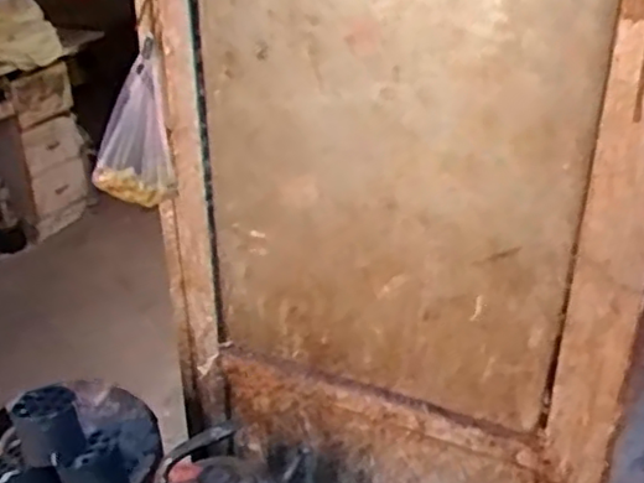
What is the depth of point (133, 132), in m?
1.186
